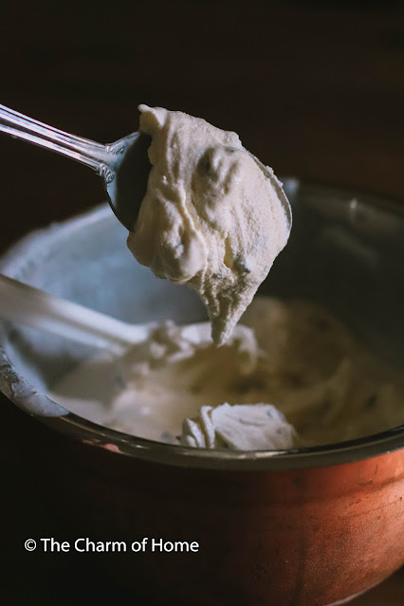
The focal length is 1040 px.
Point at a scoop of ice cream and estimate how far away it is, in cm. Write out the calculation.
Location: (208, 215)
Endpoints: (175, 113), (236, 321)
Size in the image = √((236 - 175)² + (321 - 113)²) = 217 px
Physical size ≈ 7.5 cm
Distance = focal length × physical size / size in the image = 1040 × 7.5 / 217 = 35.9 cm
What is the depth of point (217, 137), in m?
0.36
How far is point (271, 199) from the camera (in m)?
0.38
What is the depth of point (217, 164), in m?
0.35
